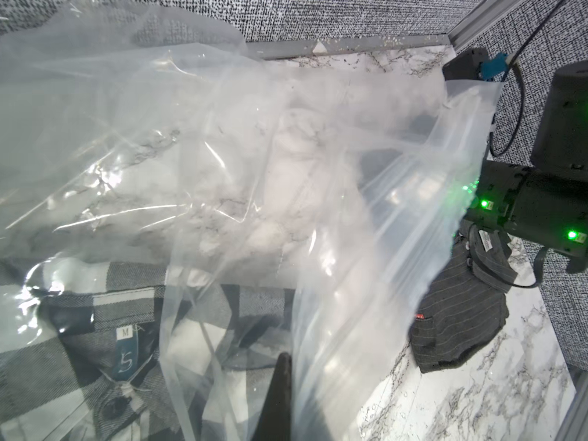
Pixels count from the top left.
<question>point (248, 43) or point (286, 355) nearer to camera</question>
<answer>Point (286, 355) is closer to the camera.</answer>
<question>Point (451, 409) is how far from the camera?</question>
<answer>I'd say 34.9 centimetres.</answer>
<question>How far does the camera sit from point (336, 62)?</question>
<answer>The depth is 35.6 centimetres.</answer>
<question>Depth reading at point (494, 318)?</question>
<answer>Somewhere near 41.6 centimetres.</answer>
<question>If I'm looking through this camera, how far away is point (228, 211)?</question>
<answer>It's about 25.7 centimetres away.</answer>
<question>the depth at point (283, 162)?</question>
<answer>The camera is 29.9 centimetres from point (283, 162).</answer>
